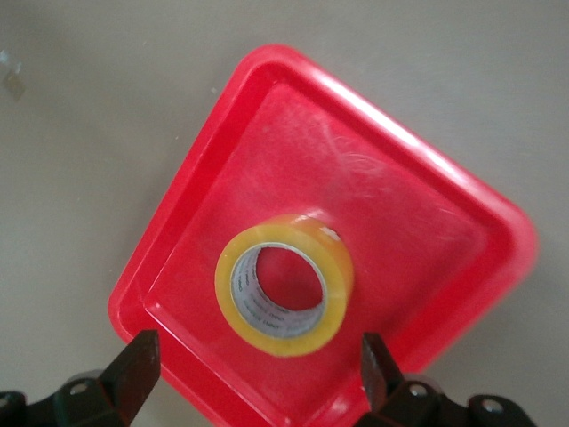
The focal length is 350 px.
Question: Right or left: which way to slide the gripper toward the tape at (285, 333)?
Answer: Measured against the claw, the tape at (285, 333) lies right.

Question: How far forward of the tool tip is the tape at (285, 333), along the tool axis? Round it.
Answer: Ignoring sideways offset, the tape at (285, 333) is ahead of the fingertips along the tool axis by 12 cm.

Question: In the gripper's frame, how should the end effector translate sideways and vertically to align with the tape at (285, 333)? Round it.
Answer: The in-plane displacement from the gripper axis to the tape at (285, 333) amounts to 1 cm right and 5 cm down.

